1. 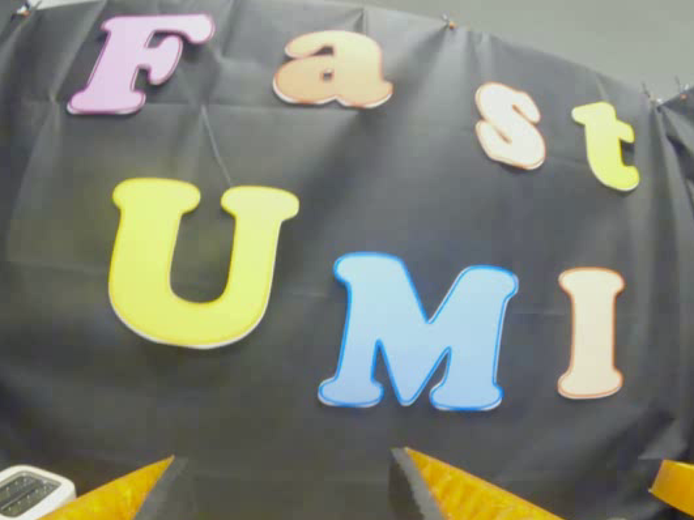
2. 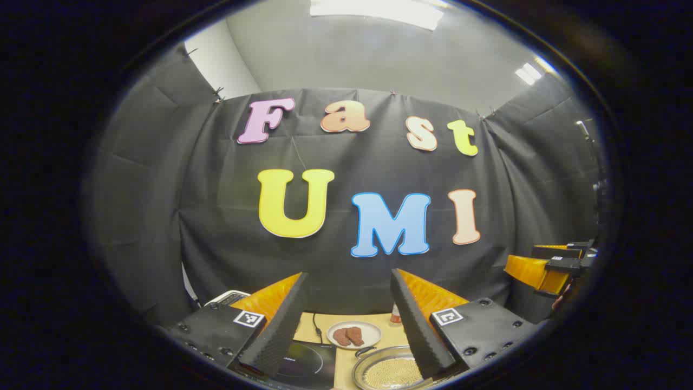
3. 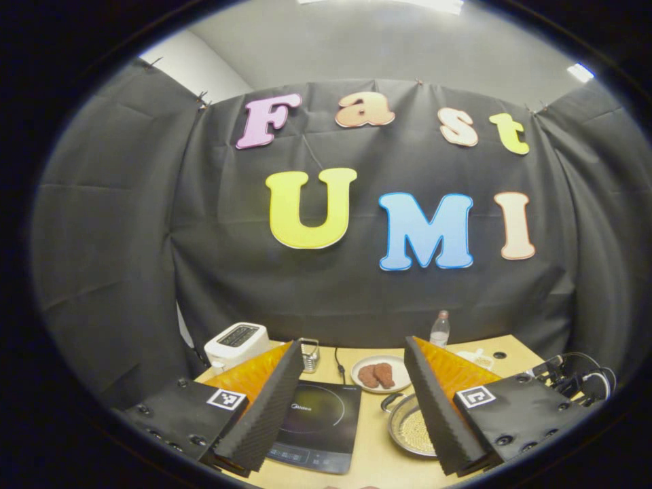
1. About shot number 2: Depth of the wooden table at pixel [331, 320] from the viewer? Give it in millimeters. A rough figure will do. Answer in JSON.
{"estimate_mm": 581}
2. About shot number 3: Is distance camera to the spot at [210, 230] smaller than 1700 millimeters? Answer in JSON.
{"estimate": true}
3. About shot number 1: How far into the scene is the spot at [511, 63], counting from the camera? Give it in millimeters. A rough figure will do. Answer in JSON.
{"estimate_mm": 868}
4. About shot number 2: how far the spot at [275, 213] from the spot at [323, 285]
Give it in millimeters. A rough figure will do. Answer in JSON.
{"estimate_mm": 408}
